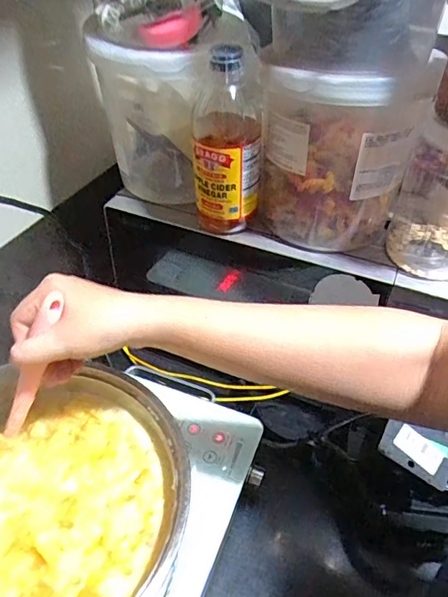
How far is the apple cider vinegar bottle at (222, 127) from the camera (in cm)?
48.4
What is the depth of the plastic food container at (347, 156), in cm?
48.2
